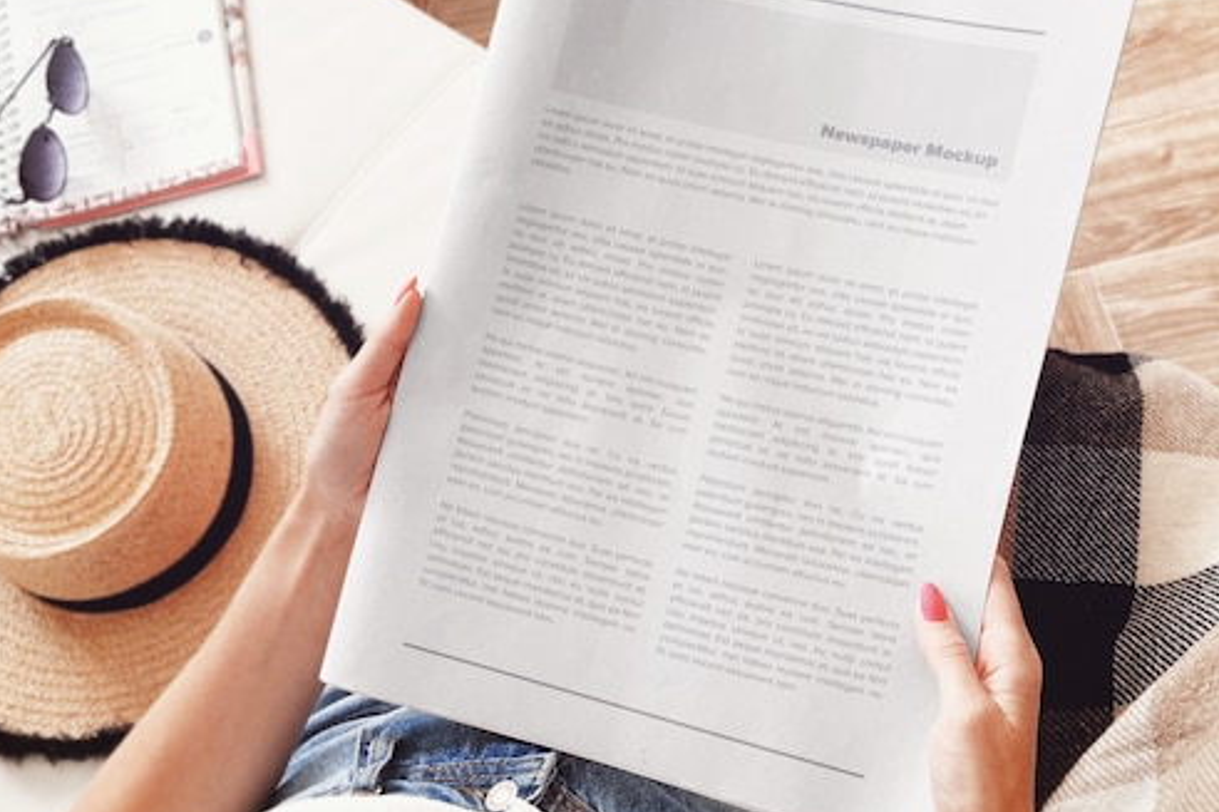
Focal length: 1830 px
Q: I'm trying to tell which is farther from the camera, the sunglasses at (43, 137) or the white paper sheet at (728, 348).
A: The sunglasses
